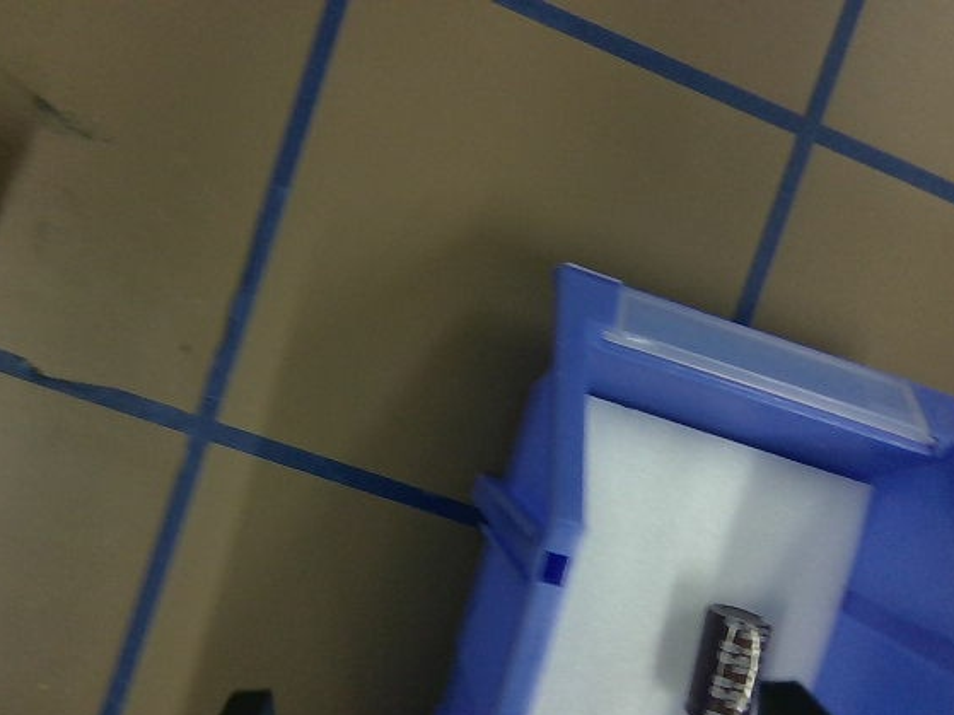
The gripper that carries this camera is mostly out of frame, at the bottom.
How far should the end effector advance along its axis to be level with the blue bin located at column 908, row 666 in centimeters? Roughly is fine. 18 centimeters
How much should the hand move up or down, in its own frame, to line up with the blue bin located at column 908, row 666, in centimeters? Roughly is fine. down 7 centimeters
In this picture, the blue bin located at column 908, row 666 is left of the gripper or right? right
